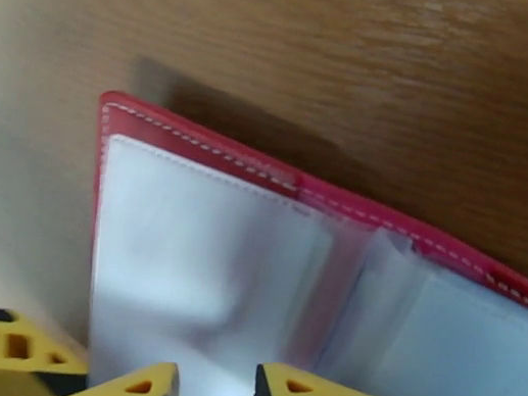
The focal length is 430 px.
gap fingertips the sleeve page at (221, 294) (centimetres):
1.9
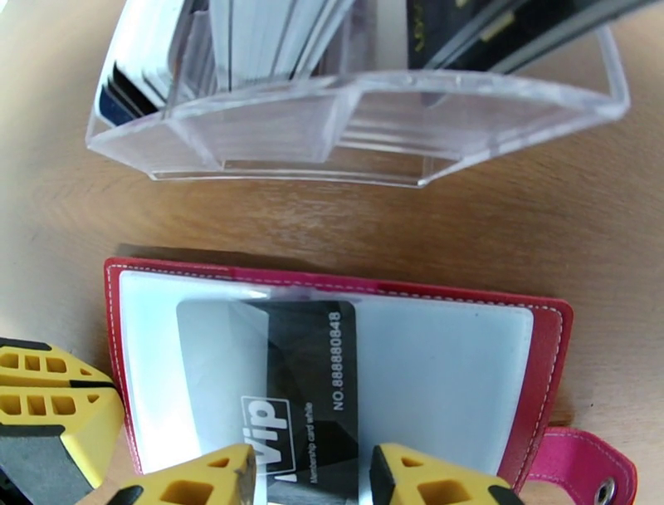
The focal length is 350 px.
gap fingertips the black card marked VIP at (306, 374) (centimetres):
2.3
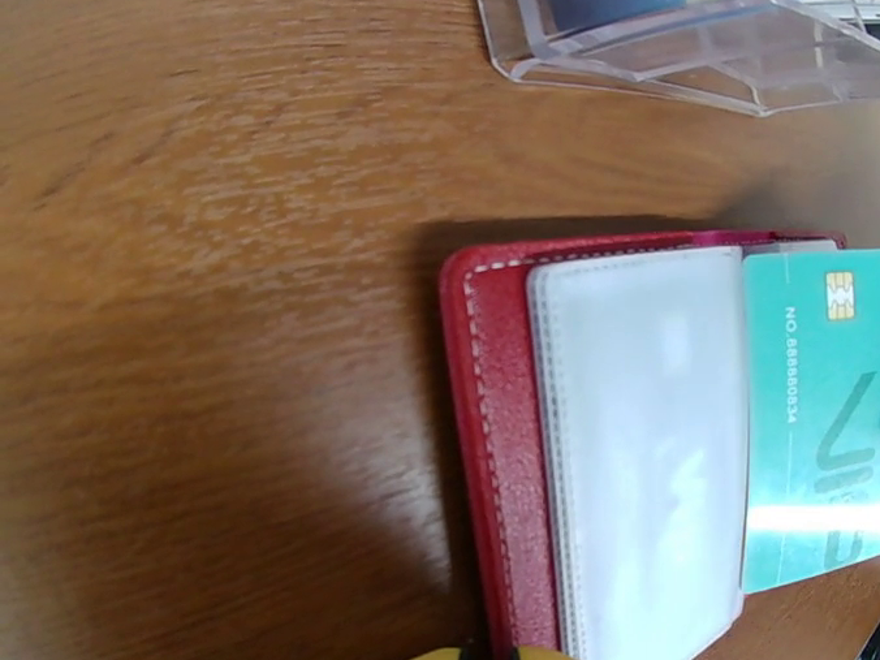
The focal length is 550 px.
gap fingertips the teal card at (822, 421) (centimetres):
8.5
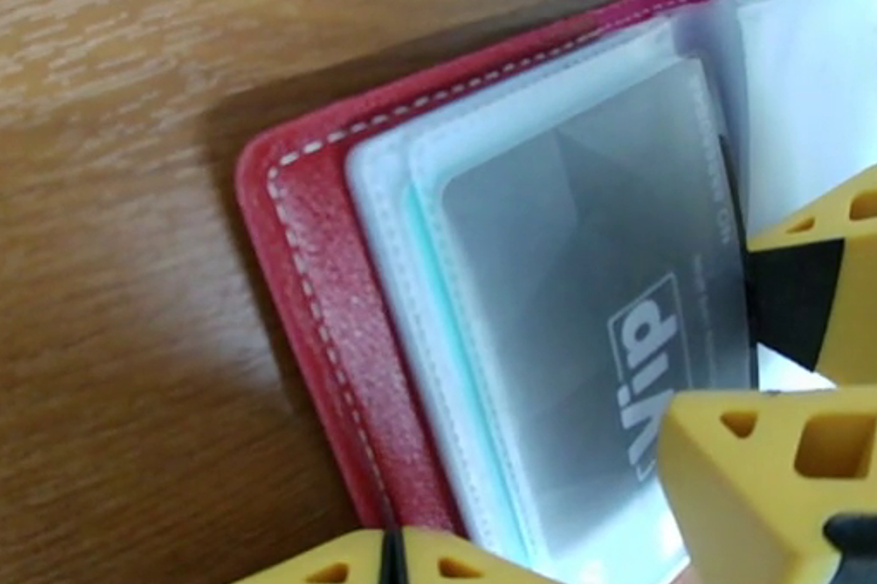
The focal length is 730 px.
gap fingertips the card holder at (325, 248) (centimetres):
4.5
